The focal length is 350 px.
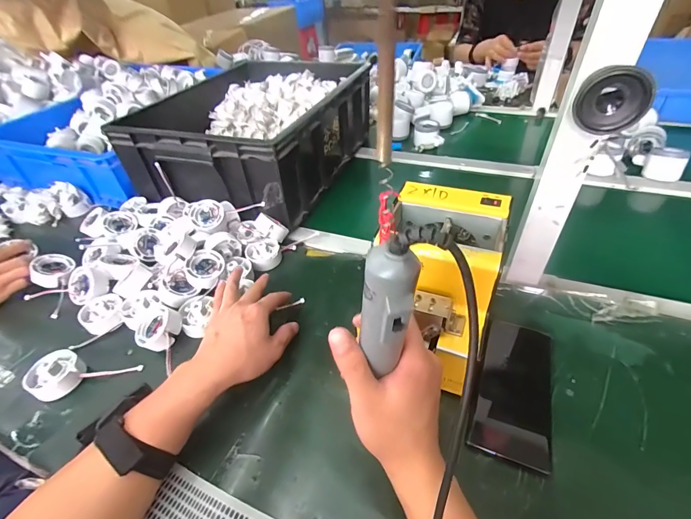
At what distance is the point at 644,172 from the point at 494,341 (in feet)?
1.521

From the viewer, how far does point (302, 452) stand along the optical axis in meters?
0.343

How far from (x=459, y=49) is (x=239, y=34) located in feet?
3.352

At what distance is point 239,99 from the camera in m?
0.789

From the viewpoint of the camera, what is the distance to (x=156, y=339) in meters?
0.436

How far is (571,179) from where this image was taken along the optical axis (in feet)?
1.216

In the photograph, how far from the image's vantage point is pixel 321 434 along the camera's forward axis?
0.354m

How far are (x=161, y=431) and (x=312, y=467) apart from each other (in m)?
0.140

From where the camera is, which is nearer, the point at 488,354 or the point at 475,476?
the point at 475,476

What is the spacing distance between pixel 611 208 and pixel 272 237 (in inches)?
27.08

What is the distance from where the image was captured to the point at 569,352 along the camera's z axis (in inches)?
16.17

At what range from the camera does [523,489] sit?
31.5 cm

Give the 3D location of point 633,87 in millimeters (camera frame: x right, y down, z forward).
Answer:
(236, -141, 289)

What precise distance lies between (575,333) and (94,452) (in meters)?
0.518

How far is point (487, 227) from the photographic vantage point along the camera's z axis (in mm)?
388

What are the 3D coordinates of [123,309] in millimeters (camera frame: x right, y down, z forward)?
(-309, 70, 492)

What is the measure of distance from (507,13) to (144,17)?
1.286 meters

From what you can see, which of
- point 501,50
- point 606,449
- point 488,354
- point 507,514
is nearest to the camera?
point 507,514

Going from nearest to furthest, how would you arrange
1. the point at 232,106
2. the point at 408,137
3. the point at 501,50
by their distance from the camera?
the point at 232,106 → the point at 408,137 → the point at 501,50

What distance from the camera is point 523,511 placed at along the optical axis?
30.5cm

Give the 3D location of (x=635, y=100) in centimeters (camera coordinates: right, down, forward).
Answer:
(24.0, -13.2, 29.2)

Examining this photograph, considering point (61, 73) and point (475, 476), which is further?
point (61, 73)

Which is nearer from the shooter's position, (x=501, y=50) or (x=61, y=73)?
(x=61, y=73)
